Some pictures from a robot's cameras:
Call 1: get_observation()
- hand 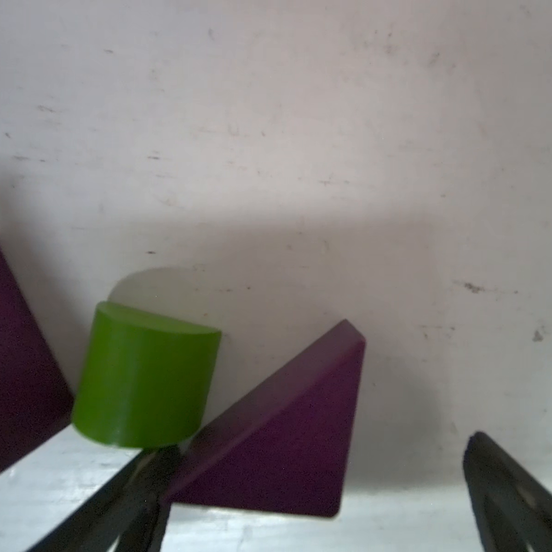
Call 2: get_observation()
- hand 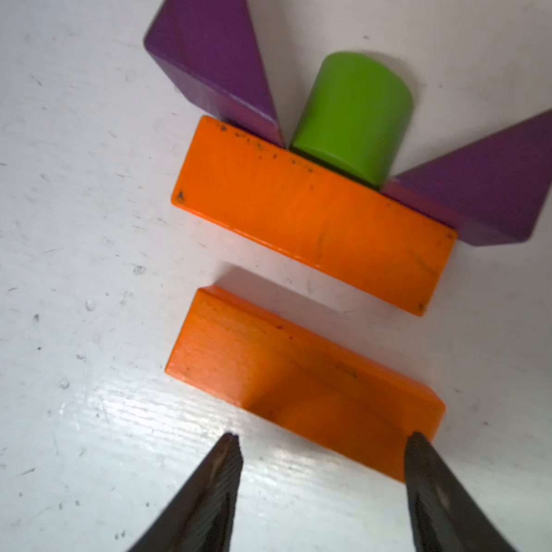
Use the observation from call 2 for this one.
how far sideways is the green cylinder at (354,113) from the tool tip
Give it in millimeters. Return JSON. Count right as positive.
{"right_mm": 9}
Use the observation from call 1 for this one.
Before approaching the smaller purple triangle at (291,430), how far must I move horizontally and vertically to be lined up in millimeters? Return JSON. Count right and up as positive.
{"right_mm": -8, "up_mm": 24}
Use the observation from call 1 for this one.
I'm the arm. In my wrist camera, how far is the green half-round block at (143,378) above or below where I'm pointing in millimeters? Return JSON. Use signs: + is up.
{"up_mm": 29}
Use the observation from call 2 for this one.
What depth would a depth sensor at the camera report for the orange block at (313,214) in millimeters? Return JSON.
{"estimate_mm": 98}
